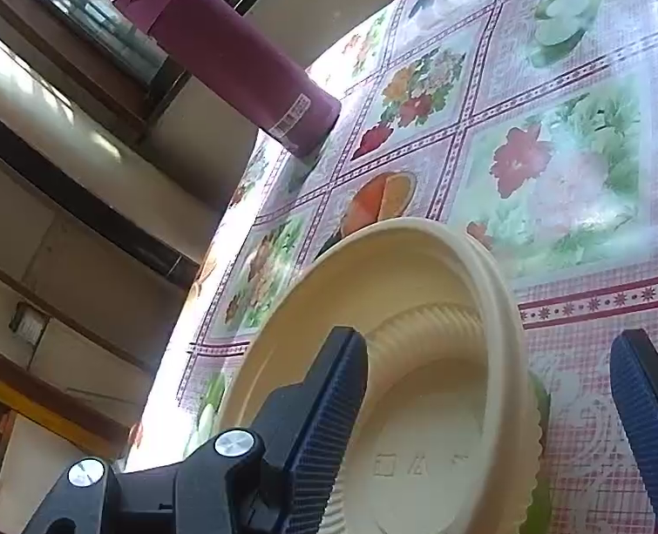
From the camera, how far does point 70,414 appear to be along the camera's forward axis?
1.851 m

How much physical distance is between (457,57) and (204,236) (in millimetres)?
1723

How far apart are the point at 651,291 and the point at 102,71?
212.3cm

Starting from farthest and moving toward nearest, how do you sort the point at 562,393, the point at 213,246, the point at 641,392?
the point at 213,246, the point at 562,393, the point at 641,392

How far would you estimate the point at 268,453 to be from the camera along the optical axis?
87 mm

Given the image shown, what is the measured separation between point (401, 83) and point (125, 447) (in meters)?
1.995

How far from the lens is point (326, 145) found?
1.402ft

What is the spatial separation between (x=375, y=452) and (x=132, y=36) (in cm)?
194.4

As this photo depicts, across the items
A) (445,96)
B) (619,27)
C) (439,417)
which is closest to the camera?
(439,417)

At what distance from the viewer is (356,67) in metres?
0.467

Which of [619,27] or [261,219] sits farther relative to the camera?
[261,219]

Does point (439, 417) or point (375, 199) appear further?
point (375, 199)

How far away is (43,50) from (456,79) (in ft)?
6.590

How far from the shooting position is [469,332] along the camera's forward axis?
17.5cm

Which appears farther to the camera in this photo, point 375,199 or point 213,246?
point 213,246

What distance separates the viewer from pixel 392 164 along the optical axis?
310 mm

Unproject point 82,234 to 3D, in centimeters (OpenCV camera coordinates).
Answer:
(-99.2, -9.4, 197.5)

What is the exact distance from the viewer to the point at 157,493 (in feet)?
0.273

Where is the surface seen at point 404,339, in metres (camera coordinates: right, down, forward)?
(0.028, 0.027, 0.201)

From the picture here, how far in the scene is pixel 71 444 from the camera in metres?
1.866

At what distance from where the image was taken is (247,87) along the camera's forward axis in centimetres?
42.1

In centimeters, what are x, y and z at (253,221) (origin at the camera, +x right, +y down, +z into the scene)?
(-6.7, -3.8, 46.6)
